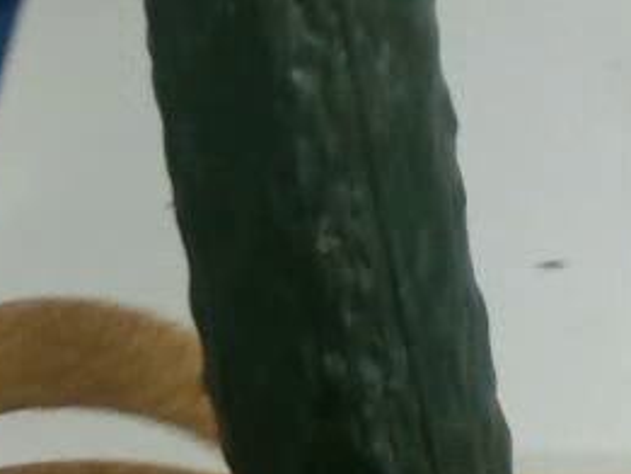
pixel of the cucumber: [339, 298]
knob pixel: not visible
